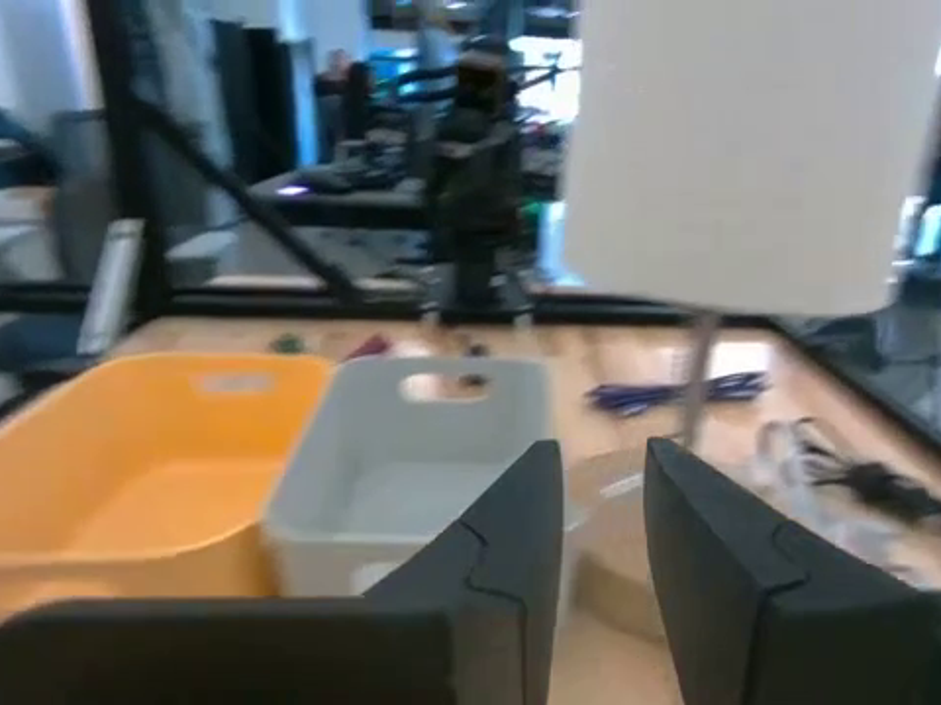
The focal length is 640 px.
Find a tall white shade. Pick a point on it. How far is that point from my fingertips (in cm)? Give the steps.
Where the fingertips would meet: pixel (608, 464), depth: about 10.9 cm
Tall white shade: pixel (749, 136), depth: about 22.9 cm
Forward = object depth - fingertip depth = 22.9 - 10.9 = 12.0 cm
Right of the fingertips: about 6.3 cm
Down from the fingertips: about -9.9 cm
Total distance = sqrt(forward^2 + right^2 + down^2) = sqrt(12.0^2 + 6.3^2 + (-9.9)^2) = 16.8 cm
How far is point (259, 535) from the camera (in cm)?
25.9
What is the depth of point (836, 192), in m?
0.23
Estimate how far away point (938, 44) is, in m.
0.23
